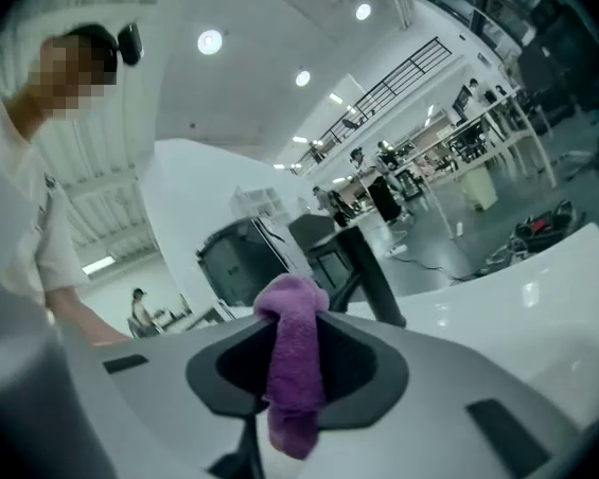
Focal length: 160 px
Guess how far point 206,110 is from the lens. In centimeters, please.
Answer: Depth: 333.9 cm.
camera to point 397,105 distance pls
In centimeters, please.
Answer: 323.3 cm from the camera.
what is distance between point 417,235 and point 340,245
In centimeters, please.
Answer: I get 175.6 cm.
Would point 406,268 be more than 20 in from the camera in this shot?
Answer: yep
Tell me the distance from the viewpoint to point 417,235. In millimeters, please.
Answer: The depth is 1489 mm.
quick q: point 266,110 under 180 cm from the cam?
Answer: nope
